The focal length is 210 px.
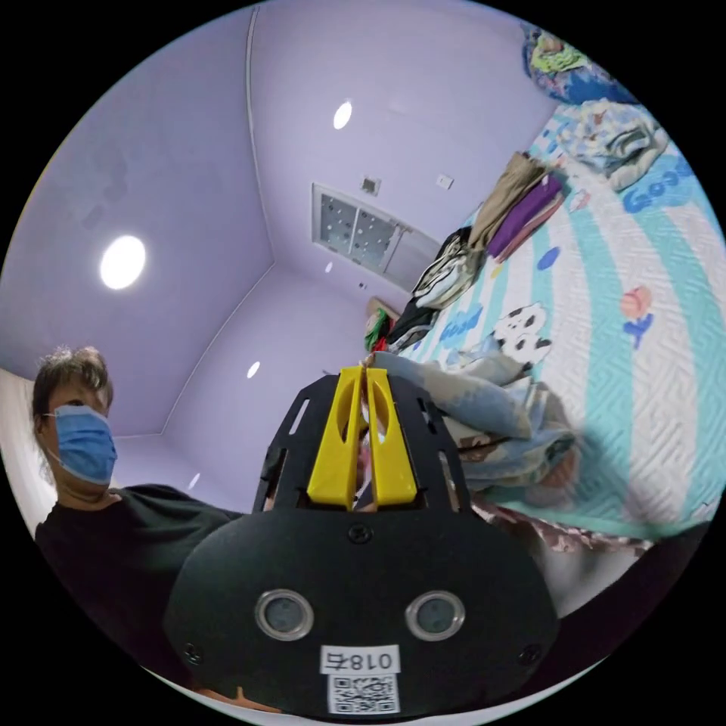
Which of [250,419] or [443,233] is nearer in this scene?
[443,233]

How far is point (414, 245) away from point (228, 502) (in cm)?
389.0

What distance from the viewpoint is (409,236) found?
5.710 feet

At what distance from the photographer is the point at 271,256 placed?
2915 mm

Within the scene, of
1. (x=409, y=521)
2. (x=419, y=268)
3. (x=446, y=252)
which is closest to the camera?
(x=409, y=521)

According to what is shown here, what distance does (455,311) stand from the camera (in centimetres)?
74.5

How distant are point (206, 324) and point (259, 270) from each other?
1.159m

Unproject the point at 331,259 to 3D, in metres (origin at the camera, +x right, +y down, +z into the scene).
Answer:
(-0.438, -1.445, 2.566)

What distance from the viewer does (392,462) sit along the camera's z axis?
2.68 inches

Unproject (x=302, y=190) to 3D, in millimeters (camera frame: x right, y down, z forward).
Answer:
(-635, -1823, 1668)

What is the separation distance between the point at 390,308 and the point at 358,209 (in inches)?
56.51

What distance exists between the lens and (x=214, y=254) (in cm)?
185.3

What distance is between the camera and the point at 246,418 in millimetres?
2572

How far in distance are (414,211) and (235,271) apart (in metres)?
2.340

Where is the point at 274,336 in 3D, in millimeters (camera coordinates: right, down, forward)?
(-1310, -475, 2886)

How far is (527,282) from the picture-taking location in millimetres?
371

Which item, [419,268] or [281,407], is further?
[281,407]

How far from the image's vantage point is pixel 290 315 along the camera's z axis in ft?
9.830

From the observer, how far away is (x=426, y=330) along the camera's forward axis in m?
0.932

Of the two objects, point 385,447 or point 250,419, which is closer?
point 385,447

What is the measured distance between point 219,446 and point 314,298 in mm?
2572

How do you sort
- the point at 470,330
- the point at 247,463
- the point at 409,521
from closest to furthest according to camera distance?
the point at 409,521 < the point at 470,330 < the point at 247,463

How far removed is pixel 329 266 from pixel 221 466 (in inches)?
123.18
